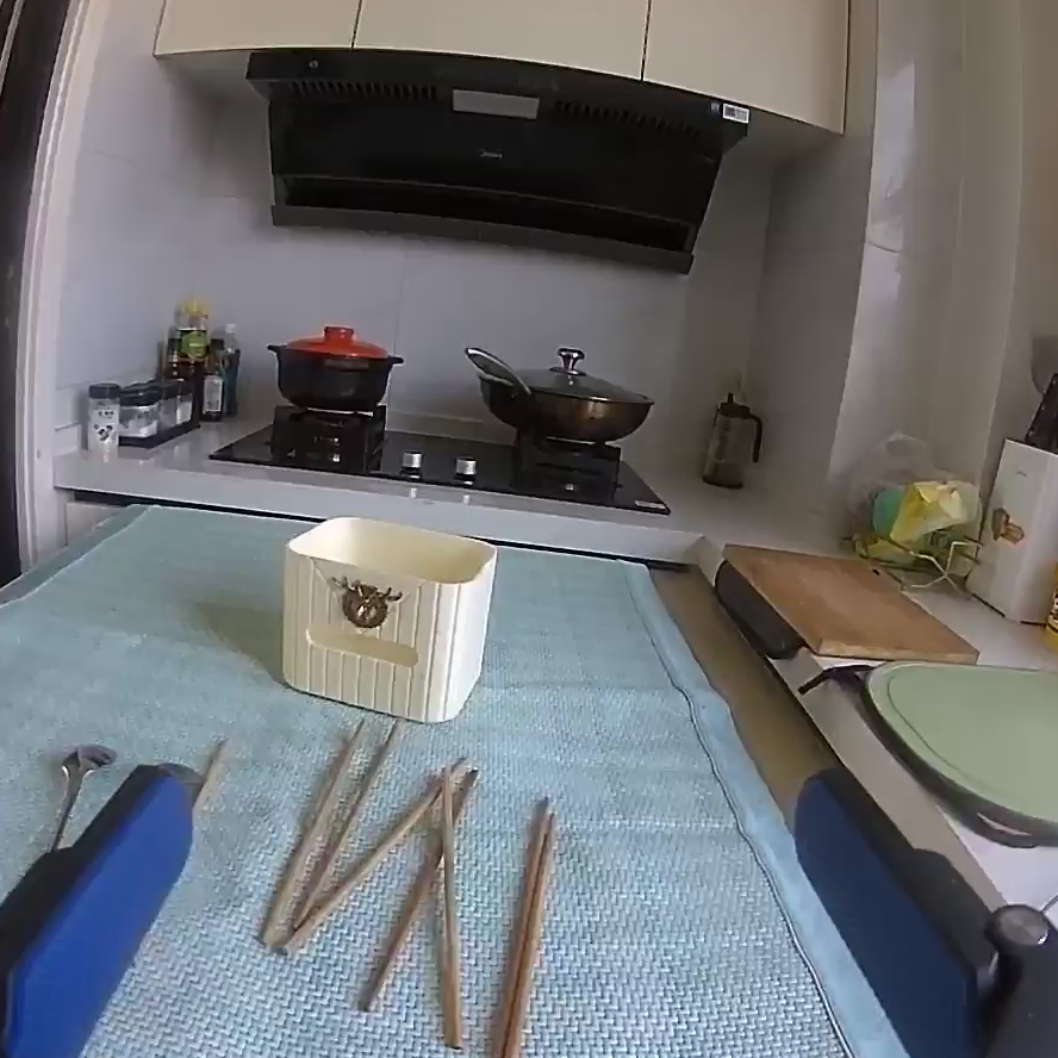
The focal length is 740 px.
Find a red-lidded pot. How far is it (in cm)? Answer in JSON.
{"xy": [333, 371], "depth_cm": 124.4}
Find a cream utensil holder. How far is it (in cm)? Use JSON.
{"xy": [385, 608], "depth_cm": 57.6}
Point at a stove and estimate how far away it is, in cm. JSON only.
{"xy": [299, 441], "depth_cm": 127.1}
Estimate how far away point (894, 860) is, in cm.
8.2
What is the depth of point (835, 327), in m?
1.13
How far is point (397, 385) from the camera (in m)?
1.59
